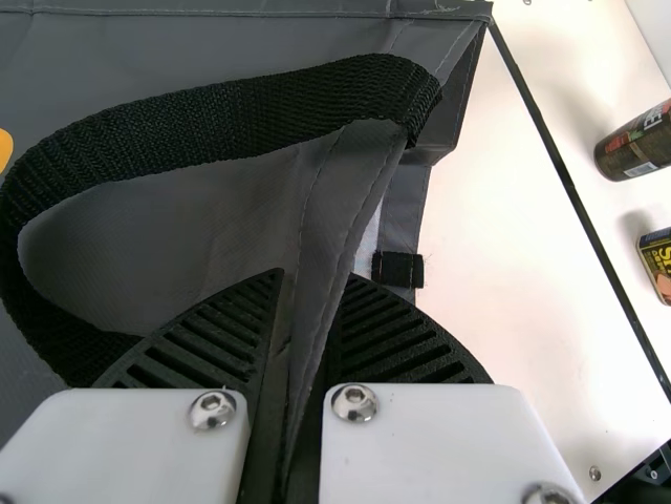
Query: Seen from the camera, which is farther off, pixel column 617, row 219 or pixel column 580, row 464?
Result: pixel column 617, row 219
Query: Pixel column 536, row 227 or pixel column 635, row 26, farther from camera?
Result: pixel column 635, row 26
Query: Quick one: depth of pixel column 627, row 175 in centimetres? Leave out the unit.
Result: 50.9
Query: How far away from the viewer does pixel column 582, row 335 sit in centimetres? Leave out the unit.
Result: 45.2
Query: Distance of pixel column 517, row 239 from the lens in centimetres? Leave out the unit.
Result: 45.4
